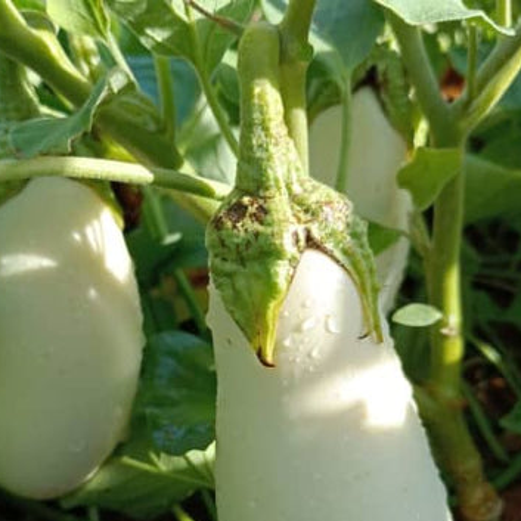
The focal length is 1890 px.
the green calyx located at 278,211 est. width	0.038 m.
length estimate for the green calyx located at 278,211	0.091 m.
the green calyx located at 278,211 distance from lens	0.507 m.
